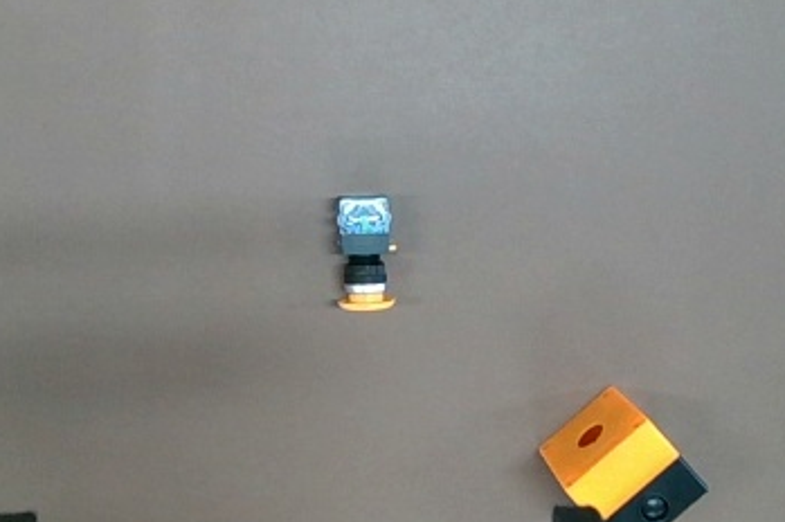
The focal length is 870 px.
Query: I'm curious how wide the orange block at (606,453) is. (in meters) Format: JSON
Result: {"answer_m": 0.071}
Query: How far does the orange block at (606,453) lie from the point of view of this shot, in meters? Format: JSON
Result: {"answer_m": 0.561}
